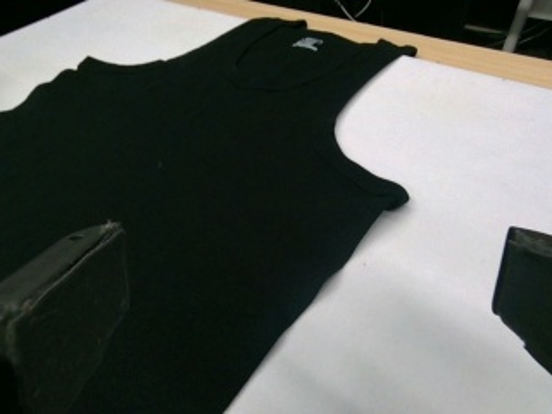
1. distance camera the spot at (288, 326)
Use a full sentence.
From where the picture was taken, the spot at (288, 326) is about 19.8 centimeters away.
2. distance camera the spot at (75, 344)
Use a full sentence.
From where the picture was taken, the spot at (75, 344) is about 6.7 centimeters away.
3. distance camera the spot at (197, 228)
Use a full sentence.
From where the picture was taken, the spot at (197, 228) is about 24.7 centimeters away.
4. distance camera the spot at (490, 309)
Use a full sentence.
From where the picture was taken, the spot at (490, 309) is about 19.5 centimeters away.
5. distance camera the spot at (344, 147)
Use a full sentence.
From where the picture was taken, the spot at (344, 147) is about 29.3 centimeters away.
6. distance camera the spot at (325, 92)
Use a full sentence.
From where the picture was taken, the spot at (325, 92) is about 34.3 centimeters away.
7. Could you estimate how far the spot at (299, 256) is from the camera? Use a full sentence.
The estimated depth of the spot at (299, 256) from the camera is 22.7 centimeters.
